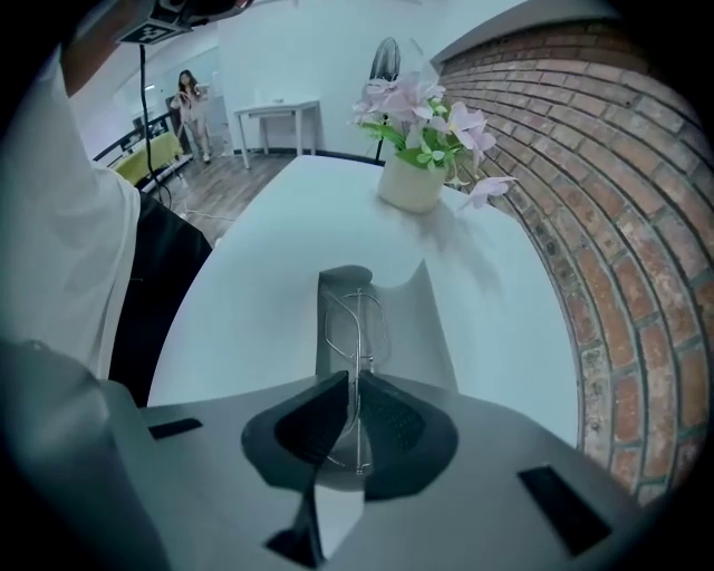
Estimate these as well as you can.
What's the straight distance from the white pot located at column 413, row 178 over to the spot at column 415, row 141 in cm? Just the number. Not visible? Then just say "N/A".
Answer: 5.6
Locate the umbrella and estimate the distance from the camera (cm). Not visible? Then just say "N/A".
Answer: N/A
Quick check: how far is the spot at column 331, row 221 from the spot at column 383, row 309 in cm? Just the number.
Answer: 13.1
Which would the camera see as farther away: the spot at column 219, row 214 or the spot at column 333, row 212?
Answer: spot at column 219, row 214
